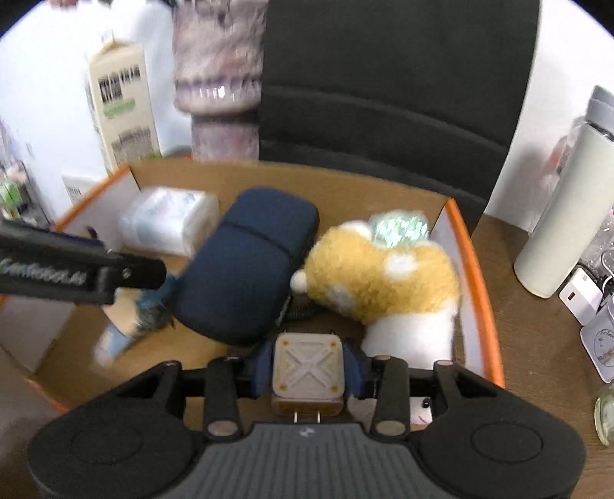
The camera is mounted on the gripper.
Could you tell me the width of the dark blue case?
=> ~64 millimetres
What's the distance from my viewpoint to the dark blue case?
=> ~166 millimetres
